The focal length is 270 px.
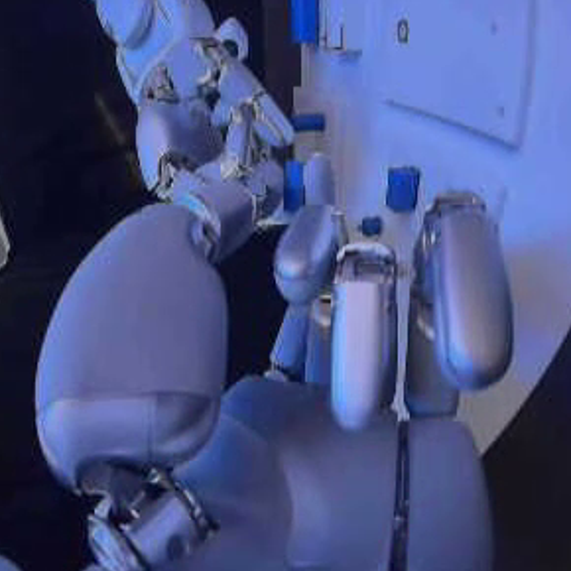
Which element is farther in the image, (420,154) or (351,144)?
(351,144)

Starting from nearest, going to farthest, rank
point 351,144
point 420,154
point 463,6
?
point 463,6 < point 420,154 < point 351,144

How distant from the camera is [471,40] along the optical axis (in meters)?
0.09

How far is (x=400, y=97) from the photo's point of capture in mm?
157

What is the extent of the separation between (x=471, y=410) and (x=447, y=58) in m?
0.17

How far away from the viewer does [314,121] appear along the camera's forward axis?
270mm

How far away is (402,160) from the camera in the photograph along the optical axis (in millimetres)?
171

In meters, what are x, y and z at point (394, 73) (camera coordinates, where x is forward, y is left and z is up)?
(0.155, -0.081, 0.115)

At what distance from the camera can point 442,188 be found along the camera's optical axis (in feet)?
0.46

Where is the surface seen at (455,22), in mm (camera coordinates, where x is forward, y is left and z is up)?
(95, -94, 103)

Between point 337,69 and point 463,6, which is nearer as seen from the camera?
point 463,6

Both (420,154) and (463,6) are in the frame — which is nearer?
(463,6)

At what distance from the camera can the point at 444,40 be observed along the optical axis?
106 mm

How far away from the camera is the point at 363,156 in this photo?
0.23m

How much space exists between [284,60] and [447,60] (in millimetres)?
416

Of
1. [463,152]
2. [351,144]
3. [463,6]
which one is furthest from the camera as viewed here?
[351,144]

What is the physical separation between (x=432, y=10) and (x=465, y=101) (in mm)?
49

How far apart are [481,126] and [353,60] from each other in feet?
0.51

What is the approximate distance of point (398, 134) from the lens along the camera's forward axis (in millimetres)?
172

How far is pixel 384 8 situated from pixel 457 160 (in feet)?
0.35

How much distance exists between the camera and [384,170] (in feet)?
0.64

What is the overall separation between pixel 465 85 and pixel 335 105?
0.575ft

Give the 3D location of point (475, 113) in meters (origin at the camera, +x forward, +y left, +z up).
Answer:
(0.103, -0.098, 0.063)
